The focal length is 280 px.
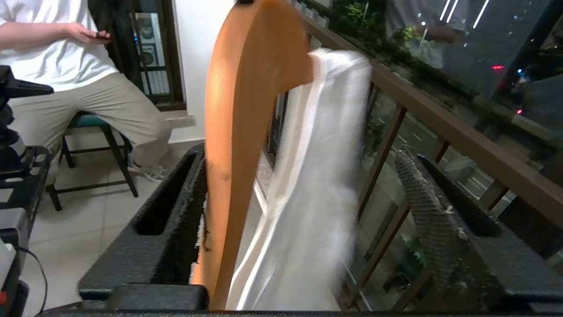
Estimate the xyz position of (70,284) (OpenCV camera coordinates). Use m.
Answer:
(-0.949, 0.556, 1.260)

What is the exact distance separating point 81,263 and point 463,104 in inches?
64.26

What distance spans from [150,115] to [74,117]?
0.323 meters

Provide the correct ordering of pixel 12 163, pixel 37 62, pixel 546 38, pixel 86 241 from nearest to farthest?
pixel 546 38, pixel 12 163, pixel 37 62, pixel 86 241

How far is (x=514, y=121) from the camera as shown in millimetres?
446

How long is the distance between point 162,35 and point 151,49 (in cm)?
11.1

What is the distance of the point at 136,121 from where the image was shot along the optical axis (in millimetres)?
1343

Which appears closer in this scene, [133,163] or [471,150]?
[471,150]

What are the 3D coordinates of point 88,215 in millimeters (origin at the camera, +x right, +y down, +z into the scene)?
(-1063, 306, 1540)

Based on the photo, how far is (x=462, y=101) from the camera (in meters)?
0.518

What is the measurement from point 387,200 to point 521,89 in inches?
15.01

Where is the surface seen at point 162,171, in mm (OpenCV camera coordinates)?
(-777, 76, 1816)

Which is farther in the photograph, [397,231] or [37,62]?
[37,62]

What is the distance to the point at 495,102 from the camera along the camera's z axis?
0.470 m

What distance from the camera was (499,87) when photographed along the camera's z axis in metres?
0.463

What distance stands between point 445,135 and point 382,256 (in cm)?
45.6

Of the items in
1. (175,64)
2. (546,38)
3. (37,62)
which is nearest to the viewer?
(546,38)

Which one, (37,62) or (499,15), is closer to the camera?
(499,15)

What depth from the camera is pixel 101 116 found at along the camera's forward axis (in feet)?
4.310

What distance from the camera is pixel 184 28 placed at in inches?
63.35

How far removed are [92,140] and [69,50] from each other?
0.807 m

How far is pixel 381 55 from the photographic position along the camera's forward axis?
2.278ft

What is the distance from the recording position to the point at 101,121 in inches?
53.25
